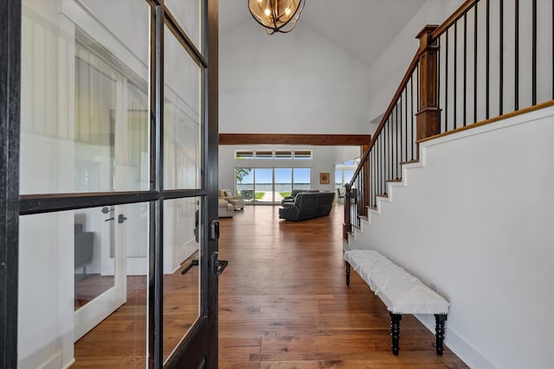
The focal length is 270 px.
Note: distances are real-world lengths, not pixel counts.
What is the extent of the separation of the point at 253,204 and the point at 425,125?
472 inches

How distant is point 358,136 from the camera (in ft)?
21.2

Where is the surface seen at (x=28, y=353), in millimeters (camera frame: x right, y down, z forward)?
(-480, 327, 517)

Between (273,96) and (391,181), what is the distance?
442 centimetres

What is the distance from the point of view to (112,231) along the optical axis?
69 centimetres

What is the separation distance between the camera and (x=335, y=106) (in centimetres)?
646

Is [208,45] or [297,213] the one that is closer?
[208,45]

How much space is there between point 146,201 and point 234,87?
6.24m

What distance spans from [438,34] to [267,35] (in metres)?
5.11

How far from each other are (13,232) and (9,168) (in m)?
0.09

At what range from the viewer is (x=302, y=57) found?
6.43 meters

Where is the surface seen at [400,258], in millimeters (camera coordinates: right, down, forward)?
(1187, 717, 2580)

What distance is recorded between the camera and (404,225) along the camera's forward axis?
2.52 meters

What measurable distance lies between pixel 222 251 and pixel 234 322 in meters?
2.30

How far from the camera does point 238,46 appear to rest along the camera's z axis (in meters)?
6.43

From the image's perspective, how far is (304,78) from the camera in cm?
643

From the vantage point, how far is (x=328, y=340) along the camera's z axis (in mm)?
2018

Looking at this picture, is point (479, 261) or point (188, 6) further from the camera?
point (479, 261)

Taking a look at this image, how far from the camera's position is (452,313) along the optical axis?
1.88m

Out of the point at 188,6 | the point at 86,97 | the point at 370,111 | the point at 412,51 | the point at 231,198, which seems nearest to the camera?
the point at 86,97

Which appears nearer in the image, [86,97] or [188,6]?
[86,97]

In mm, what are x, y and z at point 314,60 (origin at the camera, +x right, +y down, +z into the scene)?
(903, -2969, 6430)

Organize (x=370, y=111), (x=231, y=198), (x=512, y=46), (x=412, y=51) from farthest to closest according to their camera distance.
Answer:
1. (x=231, y=198)
2. (x=370, y=111)
3. (x=412, y=51)
4. (x=512, y=46)
